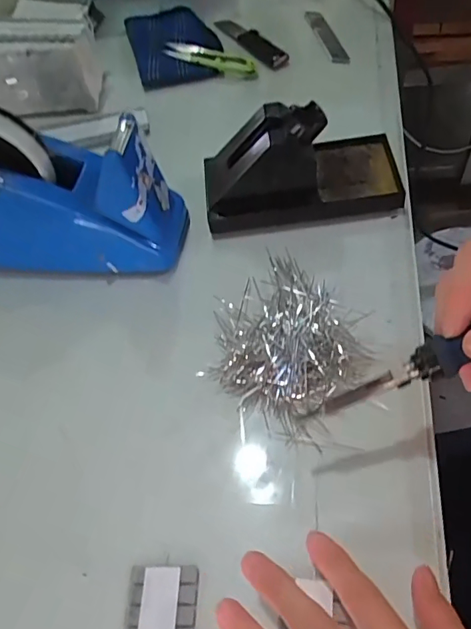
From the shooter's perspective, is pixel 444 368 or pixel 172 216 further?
pixel 172 216

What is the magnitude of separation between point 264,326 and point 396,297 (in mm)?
101

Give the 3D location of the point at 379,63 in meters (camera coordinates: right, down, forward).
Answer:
(0.144, -0.248, 0.501)

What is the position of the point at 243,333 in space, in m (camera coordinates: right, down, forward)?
(0.006, 0.014, 0.350)

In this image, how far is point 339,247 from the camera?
39.2 cm

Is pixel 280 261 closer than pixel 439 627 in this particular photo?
No

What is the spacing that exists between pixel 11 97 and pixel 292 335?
14.76 inches

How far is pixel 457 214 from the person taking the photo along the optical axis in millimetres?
1410

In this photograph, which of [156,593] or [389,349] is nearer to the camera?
[156,593]

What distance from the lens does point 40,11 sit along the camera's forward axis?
0.598 m

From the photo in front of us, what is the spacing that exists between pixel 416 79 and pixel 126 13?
754 mm

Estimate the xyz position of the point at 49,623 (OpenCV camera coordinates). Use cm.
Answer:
(-14.0, 23.4, 37.0)

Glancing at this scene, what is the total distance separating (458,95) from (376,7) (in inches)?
29.75

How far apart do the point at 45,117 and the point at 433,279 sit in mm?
991

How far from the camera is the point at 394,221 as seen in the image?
40.0 centimetres

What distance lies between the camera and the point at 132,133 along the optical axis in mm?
349

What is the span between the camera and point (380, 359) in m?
0.337

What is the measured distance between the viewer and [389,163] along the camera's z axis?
1.367 feet

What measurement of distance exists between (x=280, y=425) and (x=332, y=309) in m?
0.093

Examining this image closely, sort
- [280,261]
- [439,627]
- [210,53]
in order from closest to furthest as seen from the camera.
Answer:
[439,627] < [280,261] < [210,53]

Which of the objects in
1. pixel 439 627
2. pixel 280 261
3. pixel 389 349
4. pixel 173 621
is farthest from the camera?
pixel 280 261

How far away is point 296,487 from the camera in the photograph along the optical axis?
0.981 feet

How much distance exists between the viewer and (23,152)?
0.355m
